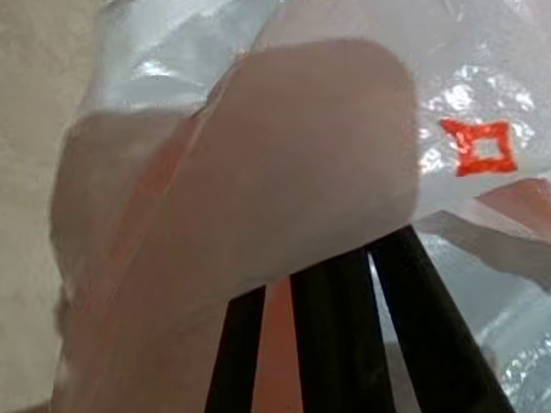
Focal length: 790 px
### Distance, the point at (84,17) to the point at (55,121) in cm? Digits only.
6.7

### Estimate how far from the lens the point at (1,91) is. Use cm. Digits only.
47.7

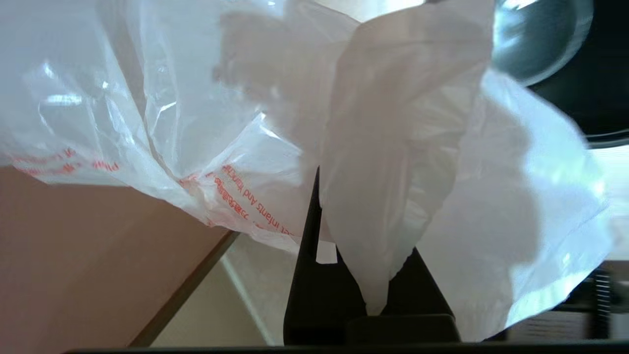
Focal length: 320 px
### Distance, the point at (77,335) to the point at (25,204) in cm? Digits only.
13.9

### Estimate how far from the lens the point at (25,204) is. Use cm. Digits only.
28.9

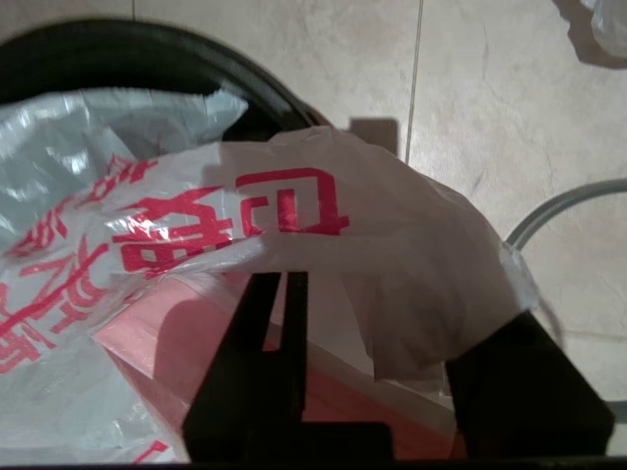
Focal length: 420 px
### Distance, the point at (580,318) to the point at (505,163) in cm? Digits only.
18.4

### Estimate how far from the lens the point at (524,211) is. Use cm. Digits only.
41.6

